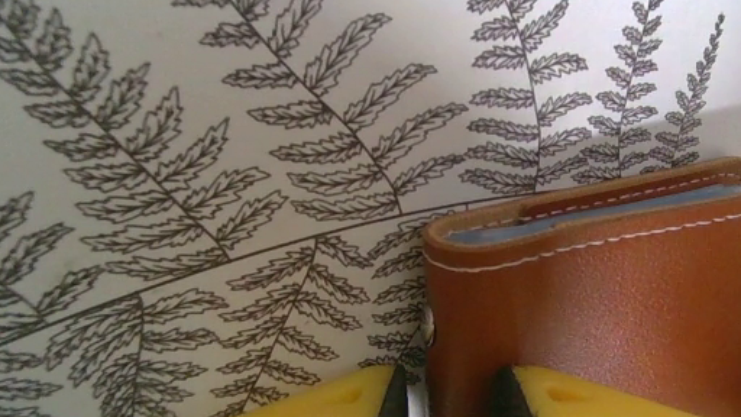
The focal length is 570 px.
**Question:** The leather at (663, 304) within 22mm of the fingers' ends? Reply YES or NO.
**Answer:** NO

